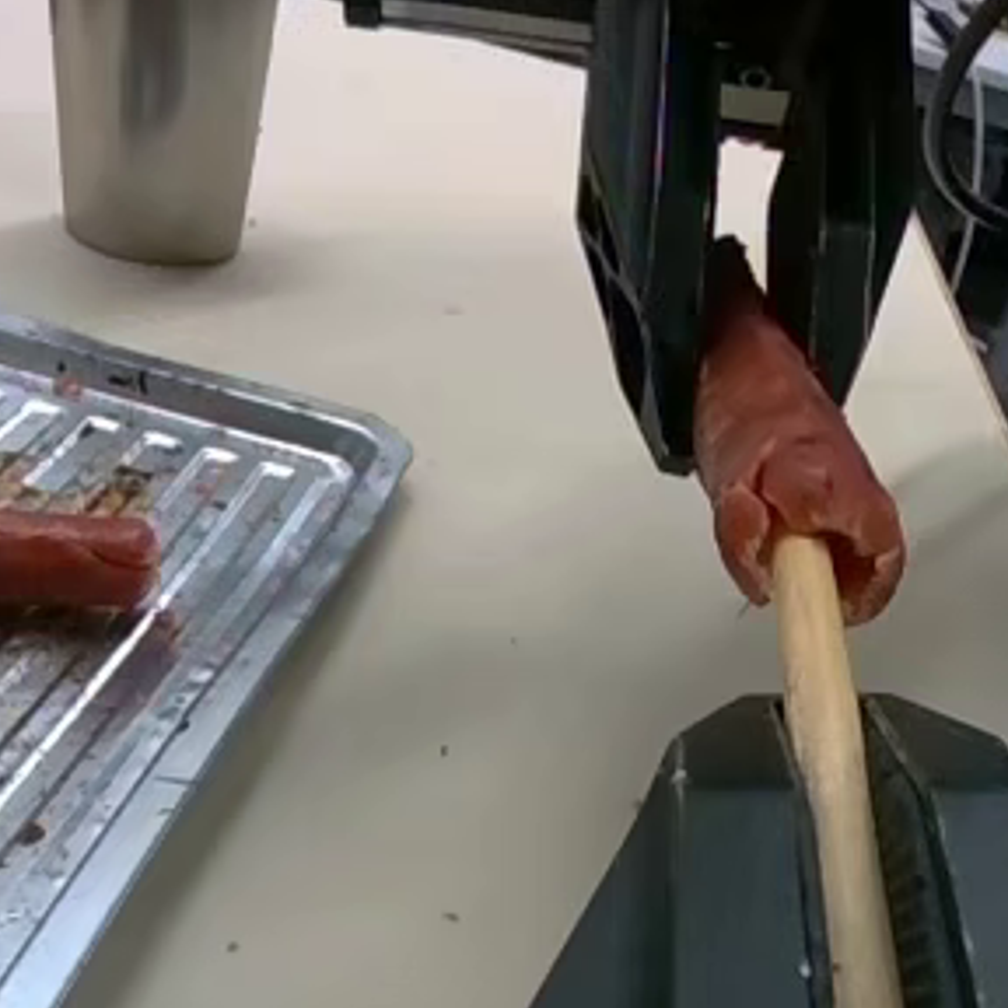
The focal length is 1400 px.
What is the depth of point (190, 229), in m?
0.387
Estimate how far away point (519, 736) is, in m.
0.253
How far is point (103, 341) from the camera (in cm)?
34.4
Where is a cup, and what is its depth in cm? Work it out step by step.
Pixel: (155, 64)
Edges: (54, 70), (264, 70)
Apparent size = 264 − 54 = 210 px
Actual size ≈ 5.4 cm
Distance from the camera = focal length × actual size / apparent size = 1400 × 5.4 / 210 = 36.0 cm
